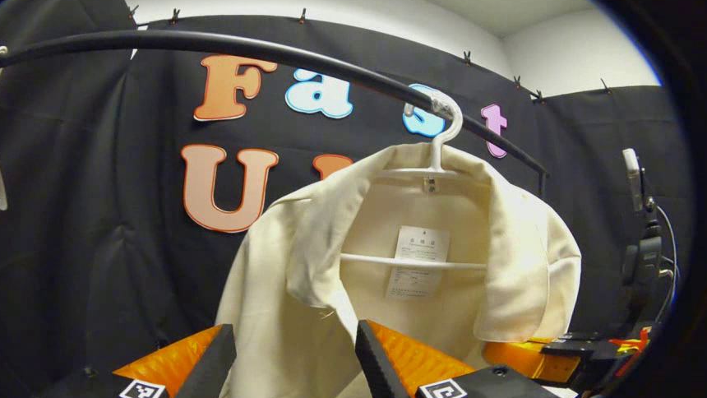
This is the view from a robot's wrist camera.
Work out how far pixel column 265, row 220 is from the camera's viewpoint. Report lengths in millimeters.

270 millimeters

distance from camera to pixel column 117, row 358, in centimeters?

44.5 centimeters

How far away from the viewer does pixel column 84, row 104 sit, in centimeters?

41.0 centimeters

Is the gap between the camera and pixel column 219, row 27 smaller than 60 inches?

yes

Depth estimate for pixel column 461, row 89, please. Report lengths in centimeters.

91.7 centimeters

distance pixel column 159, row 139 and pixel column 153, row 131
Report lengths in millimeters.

44 millimeters

